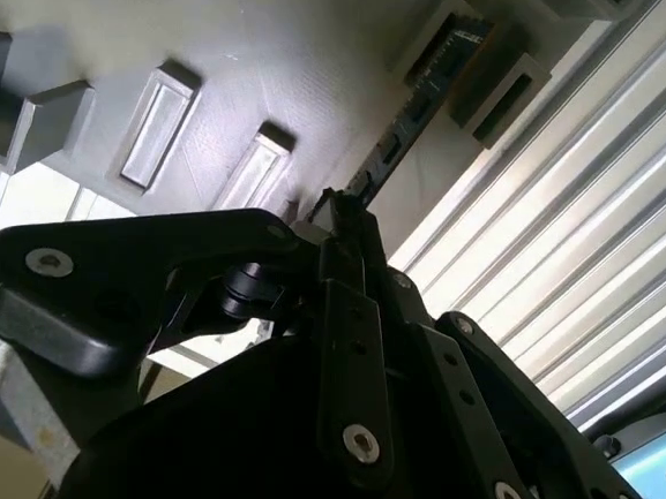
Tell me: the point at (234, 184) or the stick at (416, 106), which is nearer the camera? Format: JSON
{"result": "stick at (416, 106)"}
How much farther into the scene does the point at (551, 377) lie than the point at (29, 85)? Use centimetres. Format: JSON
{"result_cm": 9.6}
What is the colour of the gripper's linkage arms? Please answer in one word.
Black
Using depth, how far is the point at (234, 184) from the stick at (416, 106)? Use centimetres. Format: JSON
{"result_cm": 9.3}
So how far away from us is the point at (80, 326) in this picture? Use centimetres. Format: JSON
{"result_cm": 6.5}
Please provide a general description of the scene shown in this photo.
A black robotic gripper, assembled with visible metal screws, extends over a grey surface fitted with raised rectangular slots or holders. A thin, dark strip resembling a circuit board is located at the tip of the gripper. A pale ridged surface runs diagonally along the right side of the view.
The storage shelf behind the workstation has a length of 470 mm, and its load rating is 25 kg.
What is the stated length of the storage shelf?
470 mm
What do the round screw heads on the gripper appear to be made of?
Metal
